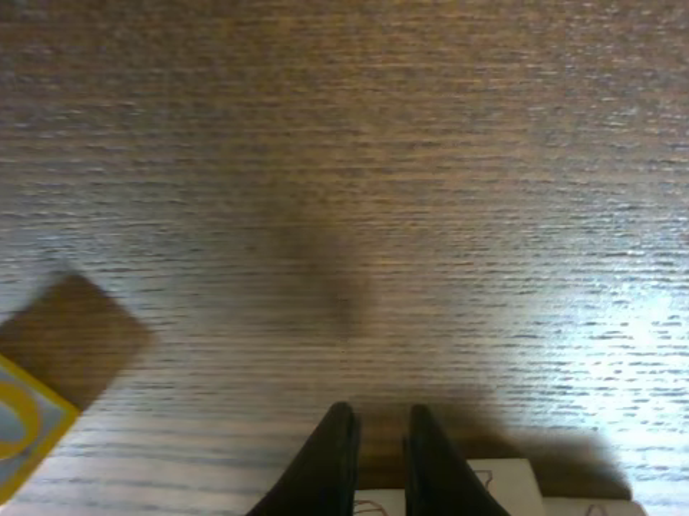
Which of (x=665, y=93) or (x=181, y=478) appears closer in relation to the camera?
(x=665, y=93)

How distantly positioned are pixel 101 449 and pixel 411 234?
0.11 metres

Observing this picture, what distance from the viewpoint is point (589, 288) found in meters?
0.10

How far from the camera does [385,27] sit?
87 mm

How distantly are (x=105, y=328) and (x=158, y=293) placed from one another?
0.02 metres

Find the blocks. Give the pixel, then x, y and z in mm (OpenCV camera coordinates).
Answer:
(511, 485), at (44, 60, 119)

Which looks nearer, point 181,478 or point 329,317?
point 329,317

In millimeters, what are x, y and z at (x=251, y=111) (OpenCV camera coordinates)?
(-18, -30, 95)

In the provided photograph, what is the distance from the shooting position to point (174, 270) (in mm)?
111

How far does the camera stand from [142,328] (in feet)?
0.39

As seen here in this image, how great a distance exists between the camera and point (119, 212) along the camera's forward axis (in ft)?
0.35

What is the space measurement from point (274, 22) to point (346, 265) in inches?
2.03

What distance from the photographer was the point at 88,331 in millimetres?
119

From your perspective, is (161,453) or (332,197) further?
(161,453)

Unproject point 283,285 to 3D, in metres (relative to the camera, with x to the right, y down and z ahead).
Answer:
(-0.014, 0.006, 0.110)

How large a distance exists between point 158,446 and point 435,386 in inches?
3.10

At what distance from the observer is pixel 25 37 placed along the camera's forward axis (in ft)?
0.31

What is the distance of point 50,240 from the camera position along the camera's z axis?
11.1cm
